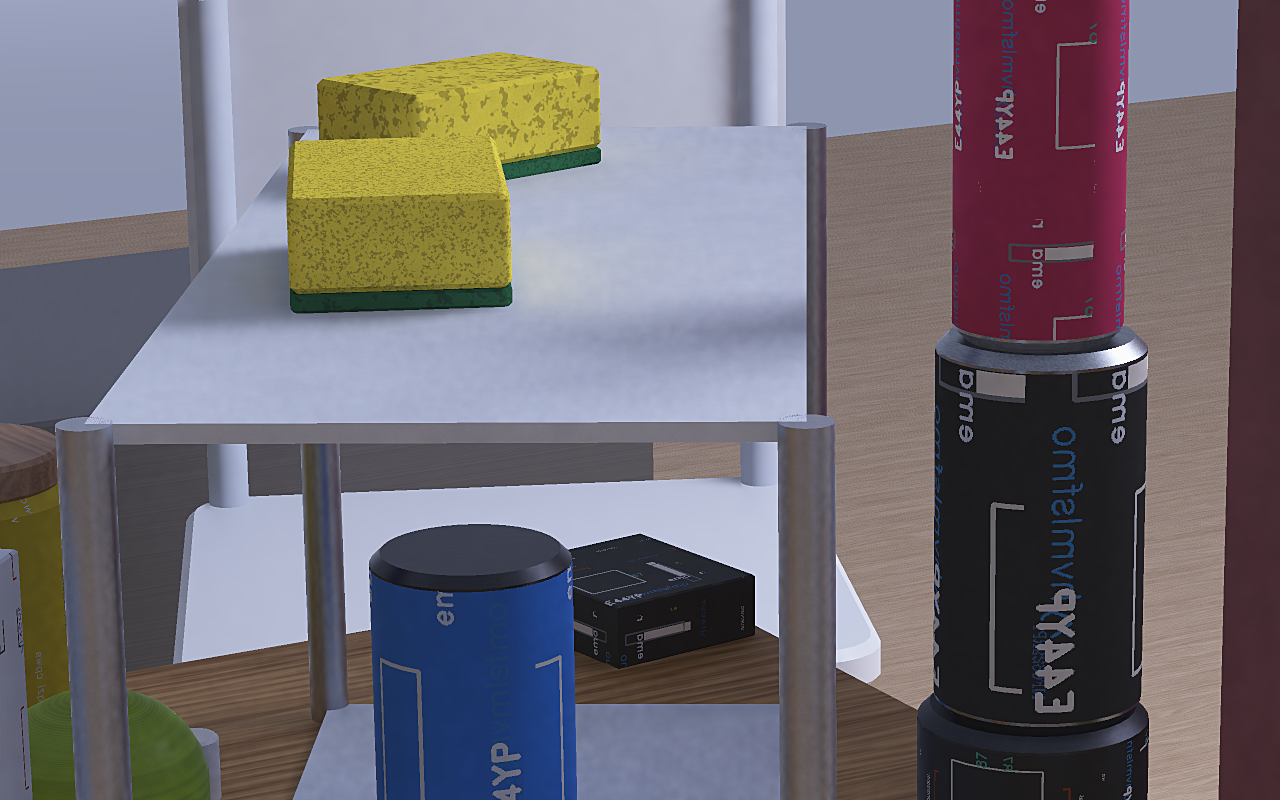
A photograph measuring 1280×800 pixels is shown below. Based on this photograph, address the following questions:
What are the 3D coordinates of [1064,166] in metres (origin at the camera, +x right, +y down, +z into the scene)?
(0.127, -0.070, 1.096)

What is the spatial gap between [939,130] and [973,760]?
5.551 meters

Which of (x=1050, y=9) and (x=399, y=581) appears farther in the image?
(x=399, y=581)

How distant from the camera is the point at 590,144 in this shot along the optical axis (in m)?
1.356

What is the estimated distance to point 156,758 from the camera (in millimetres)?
1285

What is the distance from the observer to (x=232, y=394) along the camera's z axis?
1.026 m

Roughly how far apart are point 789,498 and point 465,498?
5.307 ft

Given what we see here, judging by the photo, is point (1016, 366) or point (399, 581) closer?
point (1016, 366)

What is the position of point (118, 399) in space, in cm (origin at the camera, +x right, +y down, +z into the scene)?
(-14.6, 0.0, 102.2)

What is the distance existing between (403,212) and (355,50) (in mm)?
1422

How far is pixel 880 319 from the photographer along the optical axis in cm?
517.0

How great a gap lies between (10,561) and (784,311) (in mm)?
254

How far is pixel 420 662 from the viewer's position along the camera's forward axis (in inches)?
51.40

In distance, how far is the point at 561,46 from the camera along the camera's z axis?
2536mm

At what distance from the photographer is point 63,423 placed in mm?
997

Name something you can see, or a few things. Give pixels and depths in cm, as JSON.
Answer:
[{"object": "can", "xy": [1039, 534], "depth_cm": 112.2}, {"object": "sponge", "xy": [398, 225], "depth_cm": 111.9}]

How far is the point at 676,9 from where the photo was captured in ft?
8.324

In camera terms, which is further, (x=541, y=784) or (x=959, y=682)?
(x=541, y=784)
